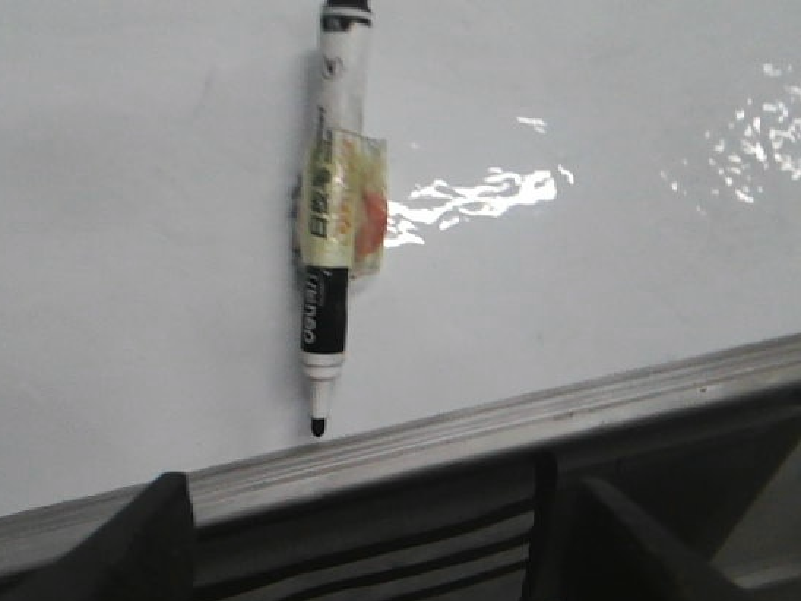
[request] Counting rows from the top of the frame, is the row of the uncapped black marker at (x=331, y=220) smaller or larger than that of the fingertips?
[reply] Smaller.
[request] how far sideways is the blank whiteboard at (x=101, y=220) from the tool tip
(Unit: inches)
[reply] 3.4 in left.
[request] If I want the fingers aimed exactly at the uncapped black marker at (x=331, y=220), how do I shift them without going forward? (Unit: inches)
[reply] 0.5 in left, 1.0 in up.
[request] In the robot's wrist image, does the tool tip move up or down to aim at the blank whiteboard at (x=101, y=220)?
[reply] Up.
